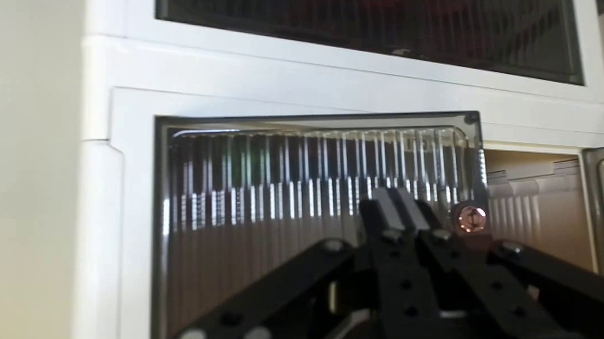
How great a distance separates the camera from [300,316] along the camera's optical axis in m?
0.102

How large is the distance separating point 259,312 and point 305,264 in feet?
0.074

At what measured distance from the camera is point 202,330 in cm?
8.8

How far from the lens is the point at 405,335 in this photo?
3.12 inches

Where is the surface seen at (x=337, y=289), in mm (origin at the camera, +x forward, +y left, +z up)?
(117, -10, -34)

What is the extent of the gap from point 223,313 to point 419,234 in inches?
2.75

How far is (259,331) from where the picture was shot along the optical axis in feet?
0.290

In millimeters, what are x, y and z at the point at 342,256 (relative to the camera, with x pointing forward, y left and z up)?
(116, -11, -24)

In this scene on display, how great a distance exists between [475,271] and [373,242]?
0.106ft

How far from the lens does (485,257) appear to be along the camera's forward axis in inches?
4.84

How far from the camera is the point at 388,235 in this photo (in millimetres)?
128

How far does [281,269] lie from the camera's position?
11.0 centimetres

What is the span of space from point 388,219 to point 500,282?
0.049m

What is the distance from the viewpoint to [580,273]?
10.9 centimetres

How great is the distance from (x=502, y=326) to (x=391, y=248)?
4.1cm

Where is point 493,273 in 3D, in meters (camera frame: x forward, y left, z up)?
(0.102, -0.048, -0.026)

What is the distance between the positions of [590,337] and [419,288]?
4.7 centimetres

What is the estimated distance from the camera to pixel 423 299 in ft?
0.303
